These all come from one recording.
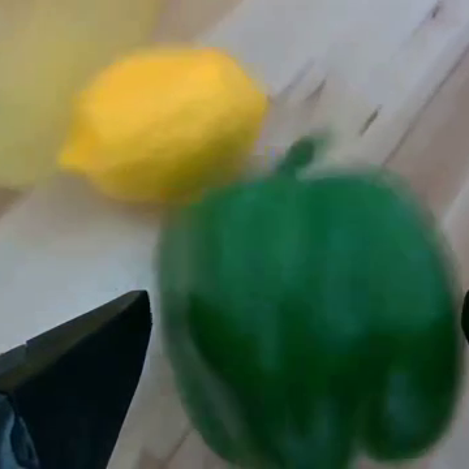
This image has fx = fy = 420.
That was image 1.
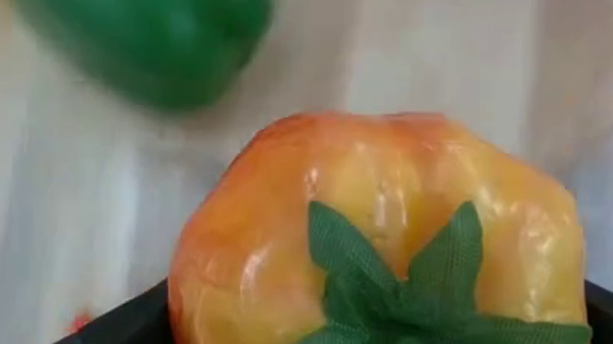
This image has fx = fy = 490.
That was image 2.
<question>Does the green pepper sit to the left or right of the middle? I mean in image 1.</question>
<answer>Right</answer>
